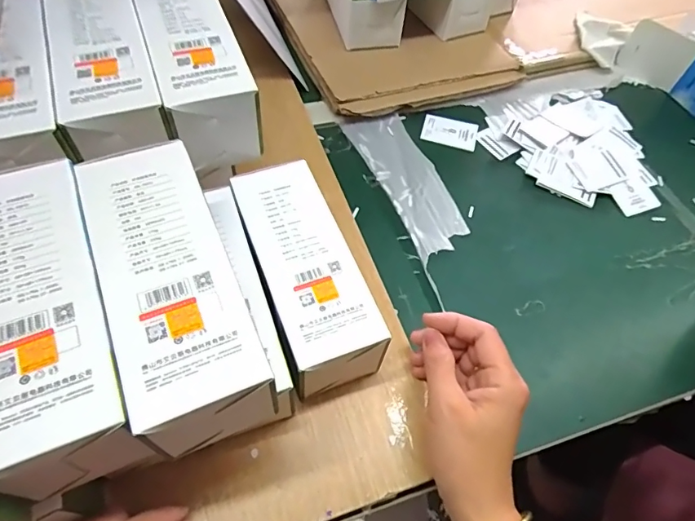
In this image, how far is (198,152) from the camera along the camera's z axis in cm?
37.3

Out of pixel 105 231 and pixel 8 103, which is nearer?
pixel 105 231

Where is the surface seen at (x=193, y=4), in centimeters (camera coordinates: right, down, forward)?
(-13.2, -22.0, 40.1)

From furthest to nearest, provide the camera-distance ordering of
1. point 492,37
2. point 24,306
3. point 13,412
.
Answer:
point 492,37 → point 24,306 → point 13,412

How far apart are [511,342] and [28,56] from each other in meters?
0.465

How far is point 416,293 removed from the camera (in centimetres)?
44.6

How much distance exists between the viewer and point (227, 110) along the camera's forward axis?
1.153 ft

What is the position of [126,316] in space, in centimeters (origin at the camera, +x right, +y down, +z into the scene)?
(-11.5, 2.9, 24.1)

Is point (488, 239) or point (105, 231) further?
point (488, 239)

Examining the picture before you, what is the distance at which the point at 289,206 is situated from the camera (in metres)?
0.383

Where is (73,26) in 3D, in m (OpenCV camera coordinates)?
(-0.220, -0.188, 0.374)

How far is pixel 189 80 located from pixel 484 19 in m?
0.472

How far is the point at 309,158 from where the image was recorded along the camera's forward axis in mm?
496

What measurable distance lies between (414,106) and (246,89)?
0.950ft

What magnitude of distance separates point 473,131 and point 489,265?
0.652 feet

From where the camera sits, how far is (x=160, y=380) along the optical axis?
226 mm

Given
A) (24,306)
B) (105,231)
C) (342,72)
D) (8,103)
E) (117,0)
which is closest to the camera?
(24,306)

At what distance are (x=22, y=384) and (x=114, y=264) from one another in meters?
0.073

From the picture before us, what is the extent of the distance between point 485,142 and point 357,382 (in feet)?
1.138

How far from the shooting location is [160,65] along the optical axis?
0.355 metres

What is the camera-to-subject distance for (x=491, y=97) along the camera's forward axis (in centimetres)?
60.3

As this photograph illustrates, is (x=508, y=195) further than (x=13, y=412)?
Yes

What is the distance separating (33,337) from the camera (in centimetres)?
23.1
